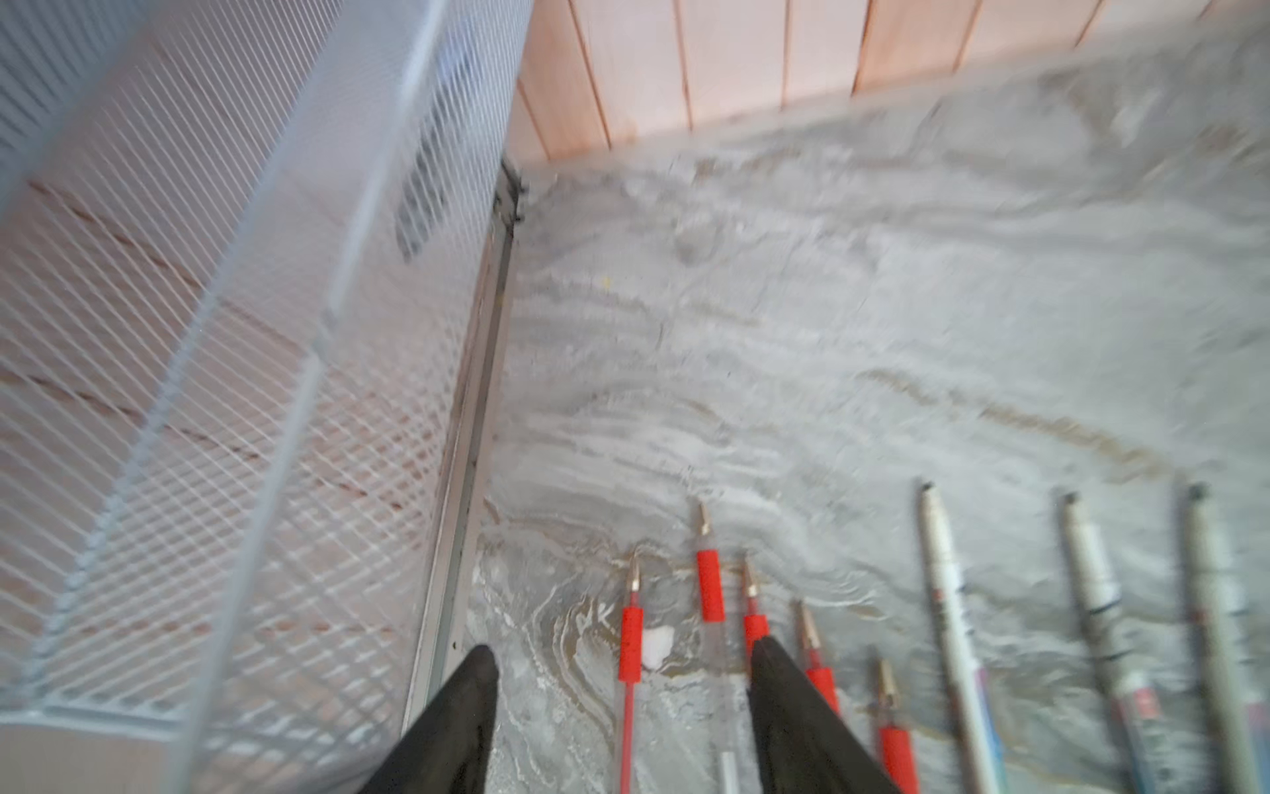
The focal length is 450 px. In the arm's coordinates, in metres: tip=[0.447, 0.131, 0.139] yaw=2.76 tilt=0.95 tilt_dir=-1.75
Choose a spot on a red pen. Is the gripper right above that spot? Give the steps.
Red pen: pixel (893, 737)
Going straight down, the gripper lands at: (691, 653)
Gap right in the picture: about 0.075 m
Gap up in the picture: about -0.027 m
Picture right, in the arm's axes = (cos(yaw), sin(yaw)) = (cos(2.76), sin(2.76)) = (-0.928, 0.372)
Picture up, in the arm's axes = (-sin(yaw), cos(yaw)) = (-0.372, -0.928)
Move = gap right * picture right + gap up * picture up = 0.075 * (-0.928, 0.372) + (-0.027) * (-0.372, -0.928) = (-0.060, 0.053) m
Goal = tip + move = (0.447, 0.131) + (-0.060, 0.053) = (0.387, 0.184) m
Distance to move = sqrt((-0.060)^2 + 0.053^2) = 0.080 m
Lined up (within 0.02 m)? 0.080 >= 0.02, so no
